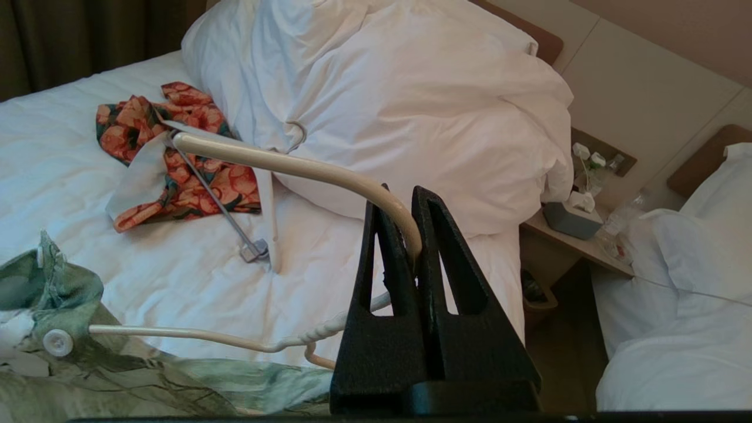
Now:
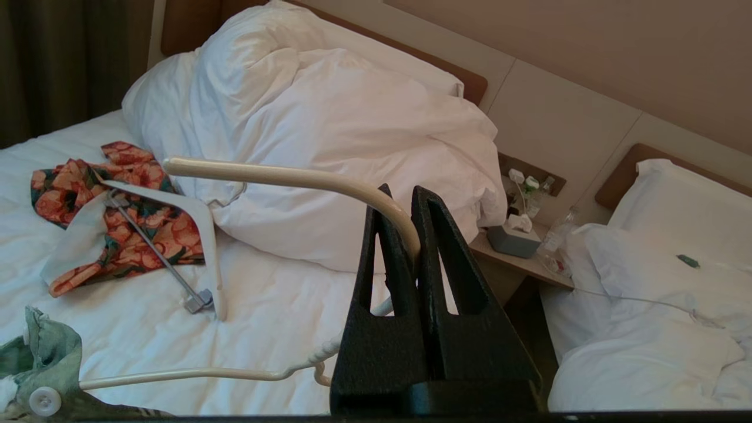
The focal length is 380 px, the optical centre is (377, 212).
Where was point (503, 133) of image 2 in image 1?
[578, 101]
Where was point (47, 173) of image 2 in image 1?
[111, 108]
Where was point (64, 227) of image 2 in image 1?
[127, 163]
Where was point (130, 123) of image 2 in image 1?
[189, 64]
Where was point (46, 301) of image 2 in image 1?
[111, 235]
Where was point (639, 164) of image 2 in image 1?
[729, 148]
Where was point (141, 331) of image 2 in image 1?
[198, 274]
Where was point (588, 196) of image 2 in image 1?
[660, 179]
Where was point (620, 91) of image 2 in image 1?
[721, 62]
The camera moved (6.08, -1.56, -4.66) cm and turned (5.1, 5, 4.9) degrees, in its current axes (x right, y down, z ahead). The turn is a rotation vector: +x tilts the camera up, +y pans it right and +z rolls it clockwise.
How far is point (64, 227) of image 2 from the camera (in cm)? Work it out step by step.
Same point in image 1: (127, 163)
Lens distortion: small
Corrected for the turn = (127, 163) rotated by (-5.1, -5, -4.9) degrees = (76, 219)
Disparity in x = 76 - 64 = 12 px
Pixels from centre = 76 - 377 = -301 px
Depth = (focal length * move right - pixels from centre * move ahead) / disparity = (380 * 6.08 - (-301) * (-4.66)) / 12 = (2310.4 - 1402.66) / 12 = 907.74 / 12 = 75.6 cm
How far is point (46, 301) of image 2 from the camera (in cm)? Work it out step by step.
Same point in image 1: (111, 235)
Lens distortion: small
Corrected for the turn = (111, 235) rotated by (-5.1, -5, -4.9) degrees = (59, 298)
Disparity in x = 59 - 46 = 13 px
Pixels from centre = 59 - 377 = -318 px
Depth = (focal length * move right - pixels from centre * move ahead) / disparity = (380 * 6.08 - (-318) * (-4.66)) / 13 = (2310.4 - 1481.88) / 13 = 828.52 / 13 = 63.7 cm
